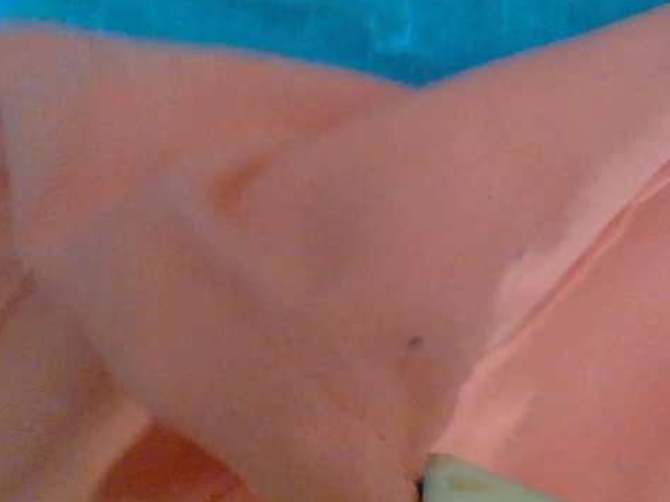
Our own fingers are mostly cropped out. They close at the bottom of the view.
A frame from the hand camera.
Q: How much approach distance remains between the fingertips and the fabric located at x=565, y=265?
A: 0.052 m
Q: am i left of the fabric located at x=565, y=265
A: Yep
